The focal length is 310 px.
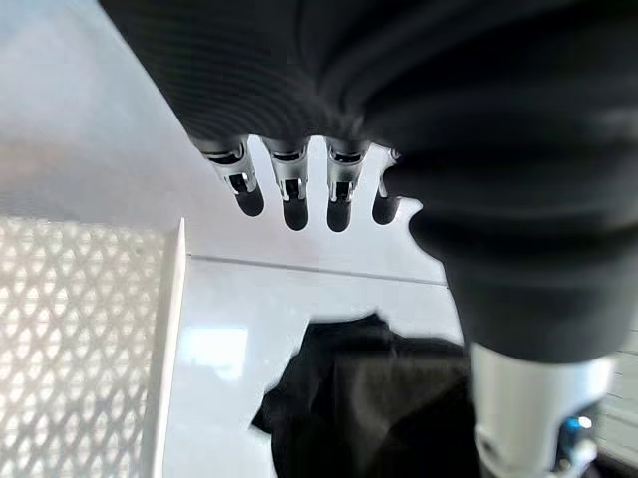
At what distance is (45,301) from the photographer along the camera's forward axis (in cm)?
23.3

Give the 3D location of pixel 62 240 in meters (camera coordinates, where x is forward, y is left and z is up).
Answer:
(0.239, 0.202, 0.012)

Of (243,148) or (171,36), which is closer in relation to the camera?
(171,36)

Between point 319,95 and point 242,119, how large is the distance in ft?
0.090

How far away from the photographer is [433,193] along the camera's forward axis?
0.217 feet

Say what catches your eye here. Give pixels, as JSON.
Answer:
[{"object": "black garment", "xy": [370, 398]}]

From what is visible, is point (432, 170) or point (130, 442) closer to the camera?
point (432, 170)

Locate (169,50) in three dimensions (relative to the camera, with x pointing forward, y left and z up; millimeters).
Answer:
(66, 33, 44)

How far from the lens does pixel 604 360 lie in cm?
7.3

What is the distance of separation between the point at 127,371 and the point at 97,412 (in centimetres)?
3.4

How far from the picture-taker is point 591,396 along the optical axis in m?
0.078

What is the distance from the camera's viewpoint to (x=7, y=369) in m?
0.220

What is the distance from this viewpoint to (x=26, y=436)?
8.78 inches

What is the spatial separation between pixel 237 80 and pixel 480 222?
6.3cm

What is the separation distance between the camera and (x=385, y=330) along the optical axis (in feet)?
0.524

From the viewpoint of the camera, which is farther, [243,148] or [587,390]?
[243,148]

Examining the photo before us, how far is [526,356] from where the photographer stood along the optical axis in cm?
7.6

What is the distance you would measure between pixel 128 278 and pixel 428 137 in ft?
0.885
